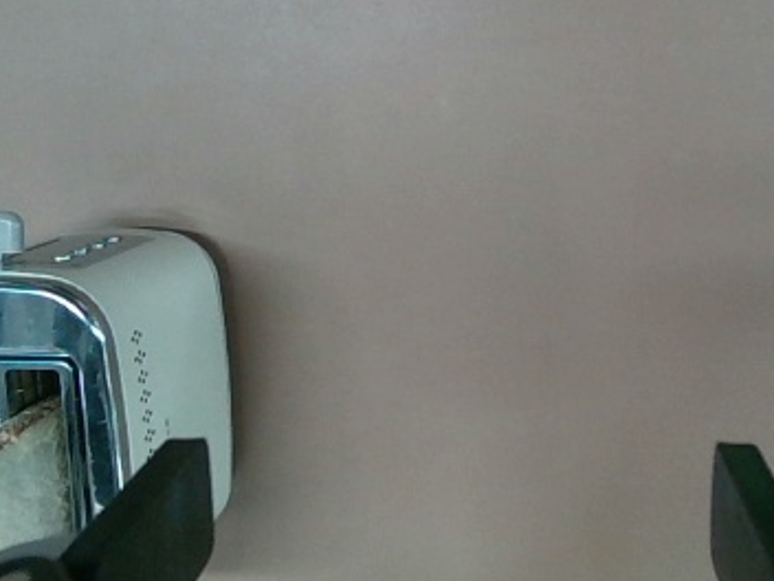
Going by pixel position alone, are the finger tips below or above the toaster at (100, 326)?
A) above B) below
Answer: B
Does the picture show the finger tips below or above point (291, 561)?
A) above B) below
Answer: A
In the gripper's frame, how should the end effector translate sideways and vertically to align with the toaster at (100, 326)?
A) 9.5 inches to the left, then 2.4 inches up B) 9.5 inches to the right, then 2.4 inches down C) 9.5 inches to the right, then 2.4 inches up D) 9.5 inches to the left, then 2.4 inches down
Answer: D
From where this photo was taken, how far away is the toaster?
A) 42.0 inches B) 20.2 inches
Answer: B
